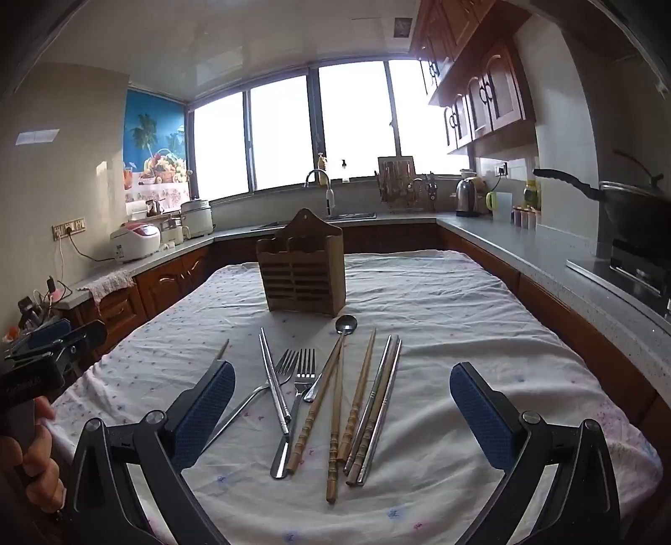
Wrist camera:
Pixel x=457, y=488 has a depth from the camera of 133 millimetres.
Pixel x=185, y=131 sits 1924 millimetres from the camera.
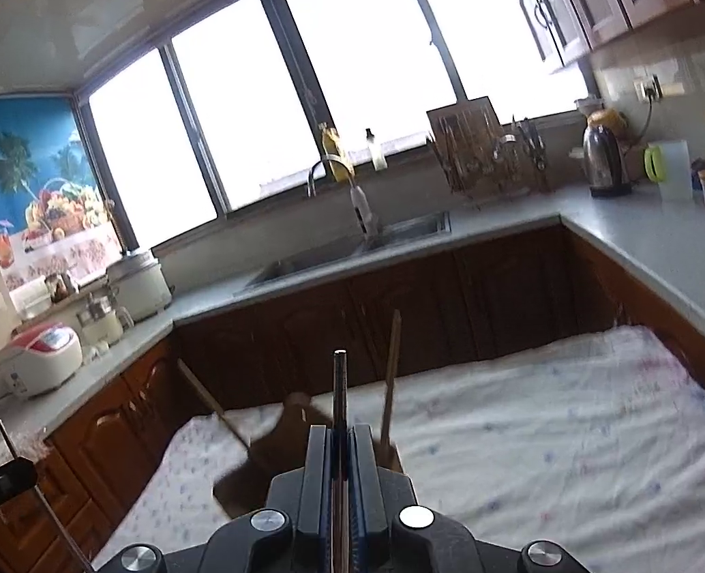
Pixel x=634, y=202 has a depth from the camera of 992 millimetres.
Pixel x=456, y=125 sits 1479 millimetres from the camera.
